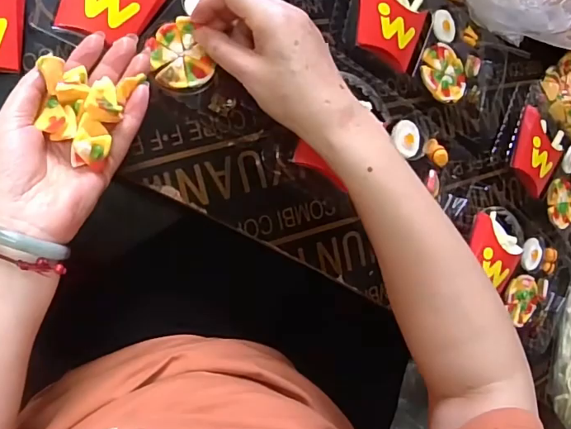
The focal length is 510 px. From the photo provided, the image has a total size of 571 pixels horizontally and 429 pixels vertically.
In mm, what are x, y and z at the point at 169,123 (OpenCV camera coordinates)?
(-87, -71, 381)

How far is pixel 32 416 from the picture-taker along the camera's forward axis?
1.109ft

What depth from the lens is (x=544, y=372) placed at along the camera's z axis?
1.908ft

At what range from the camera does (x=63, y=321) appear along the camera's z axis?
512 millimetres

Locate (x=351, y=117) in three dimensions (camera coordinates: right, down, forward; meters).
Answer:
(0.045, -0.062, 0.323)

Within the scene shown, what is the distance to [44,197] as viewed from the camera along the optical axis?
10.79 inches

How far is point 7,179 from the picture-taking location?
0.27 m

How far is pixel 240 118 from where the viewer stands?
406 mm

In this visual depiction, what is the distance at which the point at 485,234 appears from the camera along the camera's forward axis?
0.48 meters

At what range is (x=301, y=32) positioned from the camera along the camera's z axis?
1.036ft

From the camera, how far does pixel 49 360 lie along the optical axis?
503mm

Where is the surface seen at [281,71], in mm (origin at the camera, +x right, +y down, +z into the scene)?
(1, -91, 318)
